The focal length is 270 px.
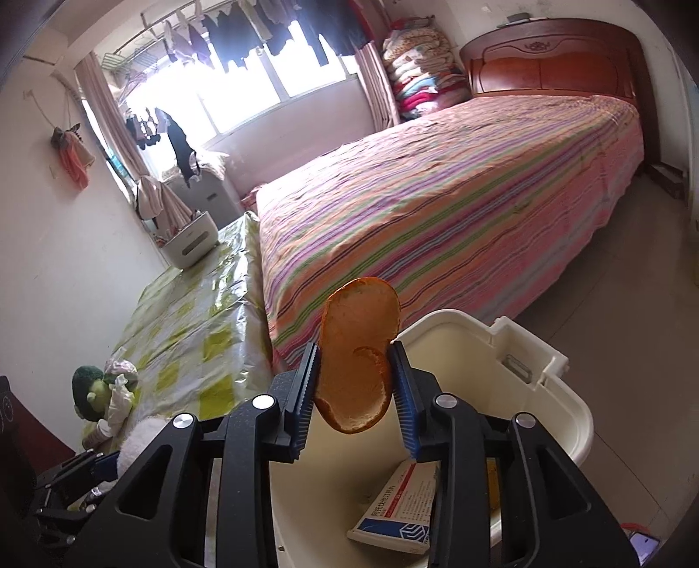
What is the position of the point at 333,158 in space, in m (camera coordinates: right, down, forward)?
(-0.083, -0.612, 1.186)

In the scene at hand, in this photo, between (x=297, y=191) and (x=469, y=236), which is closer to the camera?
(x=469, y=236)

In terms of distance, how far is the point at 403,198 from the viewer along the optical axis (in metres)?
0.433

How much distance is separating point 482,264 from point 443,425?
1.481 feet

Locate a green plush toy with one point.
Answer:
(91, 394)

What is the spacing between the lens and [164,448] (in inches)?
1.99

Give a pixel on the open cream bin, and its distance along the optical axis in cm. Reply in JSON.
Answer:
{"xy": [564, 394], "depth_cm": 11.5}

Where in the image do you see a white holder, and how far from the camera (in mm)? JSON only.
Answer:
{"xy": [190, 247], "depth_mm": 734}

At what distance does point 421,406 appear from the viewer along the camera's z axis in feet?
0.246

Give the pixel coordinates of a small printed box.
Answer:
[403, 507]

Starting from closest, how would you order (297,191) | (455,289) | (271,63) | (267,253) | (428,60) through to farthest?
1. (455,289)
2. (267,253)
3. (297,191)
4. (428,60)
5. (271,63)

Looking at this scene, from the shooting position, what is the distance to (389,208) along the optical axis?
428 millimetres

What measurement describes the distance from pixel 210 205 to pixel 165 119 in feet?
2.776

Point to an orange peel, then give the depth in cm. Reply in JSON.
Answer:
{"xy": [356, 354], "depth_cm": 11.4}

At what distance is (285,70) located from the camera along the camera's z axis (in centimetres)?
207.2

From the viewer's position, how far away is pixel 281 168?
8.274 feet

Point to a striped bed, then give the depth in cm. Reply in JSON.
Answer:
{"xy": [437, 209], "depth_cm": 39.8}

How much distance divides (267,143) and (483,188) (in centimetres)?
256.2

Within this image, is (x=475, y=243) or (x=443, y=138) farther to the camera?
(x=443, y=138)

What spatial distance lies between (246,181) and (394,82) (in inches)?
72.82

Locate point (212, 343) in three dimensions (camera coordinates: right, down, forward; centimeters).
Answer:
(-19.5, 8.1, 34.0)

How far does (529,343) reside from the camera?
6.10 inches

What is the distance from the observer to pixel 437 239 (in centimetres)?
40.8
